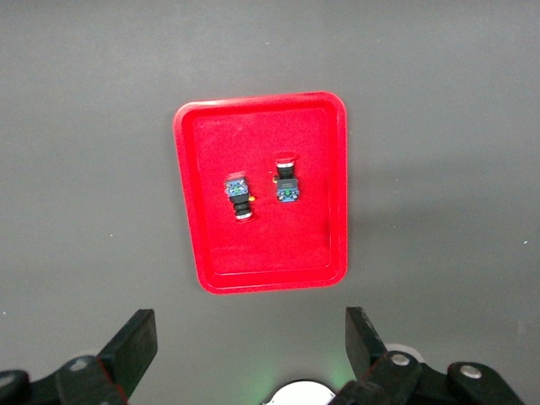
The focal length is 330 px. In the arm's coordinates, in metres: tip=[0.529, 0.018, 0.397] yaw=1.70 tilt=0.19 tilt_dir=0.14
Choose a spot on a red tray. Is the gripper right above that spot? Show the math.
Red tray: at (291, 245)
Going straight down, the gripper lands at: (265, 177)
Offset right in the image ~ 0.044 m
Offset up in the image ~ -0.125 m
Image right, in the arm's axes = (cos(yaw), sin(yaw)) = (cos(1.70), sin(1.70)) = (-0.129, 0.992)
Image up, in the arm's axes = (-sin(yaw), cos(yaw)) = (-0.992, -0.129)
Move = offset right * image right + offset up * image up = 0.044 * (-0.129, 0.992) + (-0.125) * (-0.992, -0.129) = (0.118, 0.060) m
Target = tip + move = (0.529, 0.018) + (0.118, 0.060) = (0.647, 0.078) m
Length of the move = sqrt(0.118**2 + 0.060**2) = 0.132 m
Lined up (within 0.02 m)? 0.132 >= 0.02, so no
